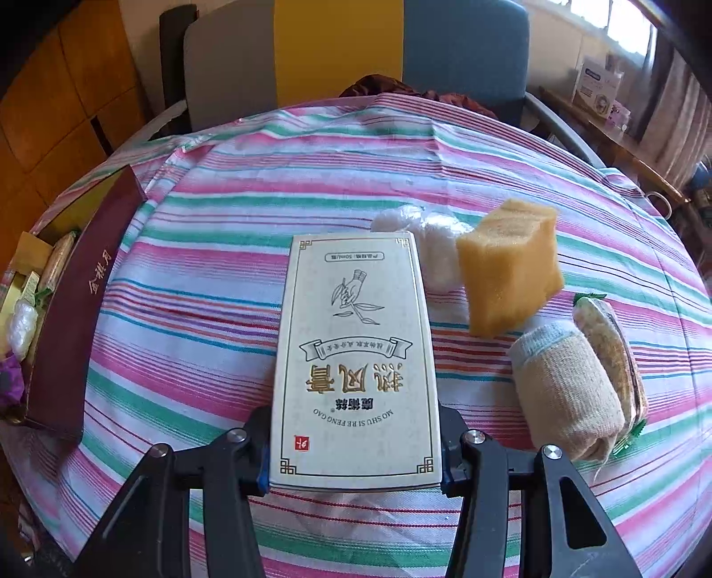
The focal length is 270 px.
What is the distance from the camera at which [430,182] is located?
216 mm

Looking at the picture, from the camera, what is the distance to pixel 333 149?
0.248 m

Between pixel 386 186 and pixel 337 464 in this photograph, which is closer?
pixel 337 464

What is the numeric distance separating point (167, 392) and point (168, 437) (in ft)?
0.090

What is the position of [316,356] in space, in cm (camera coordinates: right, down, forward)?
(-1.3, 1.5, 9.2)

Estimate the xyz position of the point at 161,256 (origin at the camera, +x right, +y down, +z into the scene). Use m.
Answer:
(-0.158, -0.045, 0.181)

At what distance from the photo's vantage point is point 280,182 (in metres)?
0.221

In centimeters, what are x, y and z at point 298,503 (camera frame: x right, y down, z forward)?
(-2.7, 9.1, 10.5)

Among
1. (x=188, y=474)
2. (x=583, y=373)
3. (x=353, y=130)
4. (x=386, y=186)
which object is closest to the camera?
(x=188, y=474)

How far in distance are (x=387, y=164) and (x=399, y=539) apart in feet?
0.926

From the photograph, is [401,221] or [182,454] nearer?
[182,454]

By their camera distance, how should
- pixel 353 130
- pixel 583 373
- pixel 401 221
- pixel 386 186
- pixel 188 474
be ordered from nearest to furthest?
pixel 188 474 < pixel 583 373 < pixel 401 221 < pixel 386 186 < pixel 353 130

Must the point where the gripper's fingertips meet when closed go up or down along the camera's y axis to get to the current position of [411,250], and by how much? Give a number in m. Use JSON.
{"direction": "up", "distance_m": 0.062}

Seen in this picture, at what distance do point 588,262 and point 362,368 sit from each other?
233 mm

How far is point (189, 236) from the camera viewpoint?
0.191m

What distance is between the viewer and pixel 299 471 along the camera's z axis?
7.4 cm

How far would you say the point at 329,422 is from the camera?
8.1cm

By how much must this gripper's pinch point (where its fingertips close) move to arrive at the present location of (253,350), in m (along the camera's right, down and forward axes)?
(-0.057, -0.015, 0.016)

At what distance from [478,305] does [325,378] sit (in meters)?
0.088

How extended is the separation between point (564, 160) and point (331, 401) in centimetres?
44.7

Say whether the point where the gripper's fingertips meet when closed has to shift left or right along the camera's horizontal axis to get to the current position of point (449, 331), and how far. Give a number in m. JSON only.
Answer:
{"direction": "right", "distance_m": 0.053}

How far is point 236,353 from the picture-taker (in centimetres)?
14.4

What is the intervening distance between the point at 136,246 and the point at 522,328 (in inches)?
12.10

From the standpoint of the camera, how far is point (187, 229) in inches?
7.71

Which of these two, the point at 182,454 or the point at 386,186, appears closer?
the point at 182,454

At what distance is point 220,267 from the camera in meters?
0.175

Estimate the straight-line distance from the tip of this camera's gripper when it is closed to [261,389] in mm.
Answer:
50
